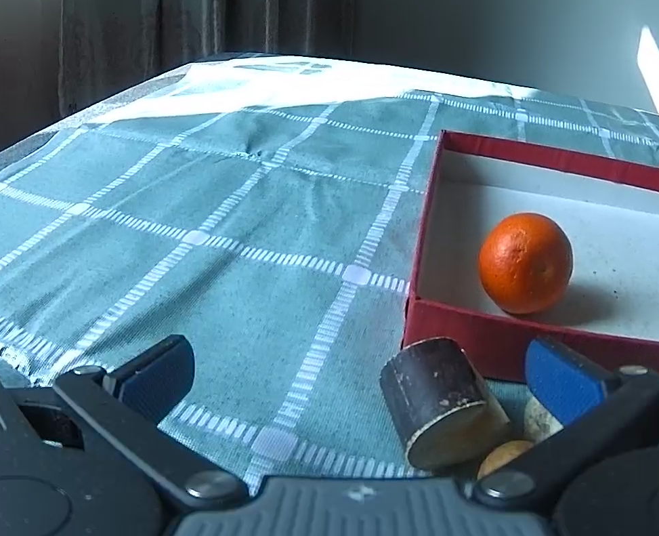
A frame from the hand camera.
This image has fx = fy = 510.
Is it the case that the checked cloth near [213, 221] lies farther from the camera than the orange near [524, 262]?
yes
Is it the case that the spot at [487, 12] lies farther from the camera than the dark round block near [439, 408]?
yes
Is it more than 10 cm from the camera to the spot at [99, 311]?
yes
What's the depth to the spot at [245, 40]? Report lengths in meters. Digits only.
0.956
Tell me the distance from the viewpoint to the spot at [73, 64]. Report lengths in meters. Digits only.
0.704
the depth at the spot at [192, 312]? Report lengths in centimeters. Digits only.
21.8
